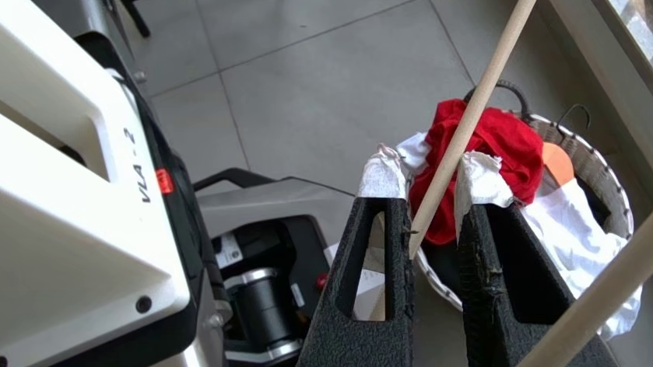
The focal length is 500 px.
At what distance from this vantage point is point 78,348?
333 mm

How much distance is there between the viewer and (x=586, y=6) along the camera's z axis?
1.020 m

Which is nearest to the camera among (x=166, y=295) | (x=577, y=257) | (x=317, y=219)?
(x=166, y=295)

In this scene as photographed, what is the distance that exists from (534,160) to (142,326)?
605mm

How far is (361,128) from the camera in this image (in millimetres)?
1261

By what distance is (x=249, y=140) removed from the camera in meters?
1.322

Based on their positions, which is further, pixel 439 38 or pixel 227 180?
pixel 439 38

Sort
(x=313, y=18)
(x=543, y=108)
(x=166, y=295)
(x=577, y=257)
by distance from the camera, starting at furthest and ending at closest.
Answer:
(x=313, y=18), (x=543, y=108), (x=577, y=257), (x=166, y=295)

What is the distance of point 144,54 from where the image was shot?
4.894ft

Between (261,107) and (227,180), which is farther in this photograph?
(261,107)

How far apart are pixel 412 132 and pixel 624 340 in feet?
2.140

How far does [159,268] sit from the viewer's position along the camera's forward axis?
330 millimetres

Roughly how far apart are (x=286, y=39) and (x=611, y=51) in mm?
812

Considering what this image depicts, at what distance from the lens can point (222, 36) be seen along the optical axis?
56.96 inches

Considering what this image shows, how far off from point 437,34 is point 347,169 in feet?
1.404

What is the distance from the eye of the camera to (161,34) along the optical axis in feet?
4.903

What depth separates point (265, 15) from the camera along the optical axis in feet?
4.723

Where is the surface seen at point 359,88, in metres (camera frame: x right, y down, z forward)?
(0.087, -0.242, 1.297)

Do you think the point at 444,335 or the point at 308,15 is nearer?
the point at 444,335

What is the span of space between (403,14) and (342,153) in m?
0.420

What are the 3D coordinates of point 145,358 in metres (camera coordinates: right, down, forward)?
(-0.110, 0.109, 0.328)

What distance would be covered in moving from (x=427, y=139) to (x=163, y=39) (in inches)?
37.50

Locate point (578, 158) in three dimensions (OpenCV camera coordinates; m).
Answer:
(0.432, -0.043, 0.826)
